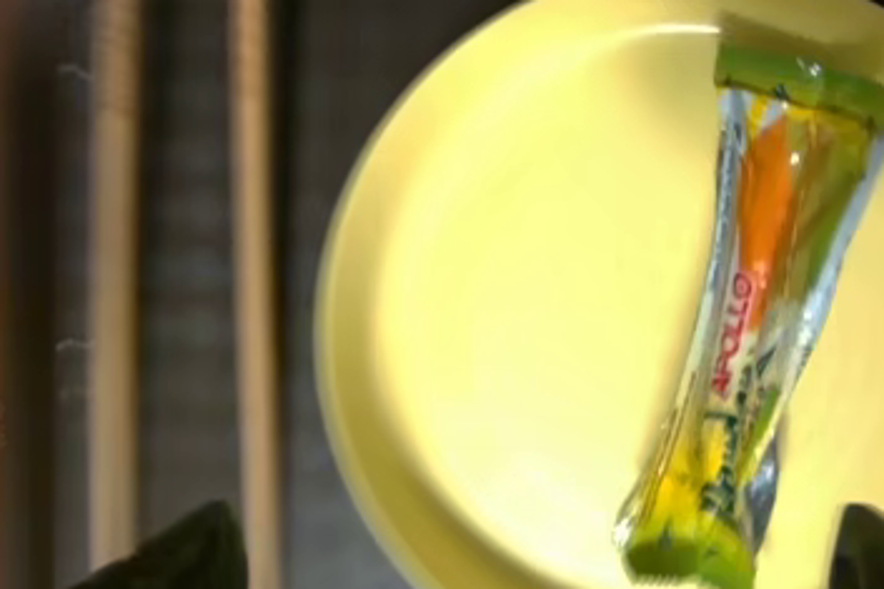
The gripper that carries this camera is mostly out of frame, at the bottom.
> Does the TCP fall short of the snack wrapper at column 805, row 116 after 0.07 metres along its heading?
Yes.
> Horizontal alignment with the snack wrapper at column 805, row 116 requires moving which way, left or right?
Right.
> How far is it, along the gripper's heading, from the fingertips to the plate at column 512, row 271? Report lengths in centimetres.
Roughly 13.4 centimetres.
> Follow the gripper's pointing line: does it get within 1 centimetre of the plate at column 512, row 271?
No.
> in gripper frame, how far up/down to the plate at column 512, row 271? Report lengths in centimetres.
Down: 2.1 centimetres.
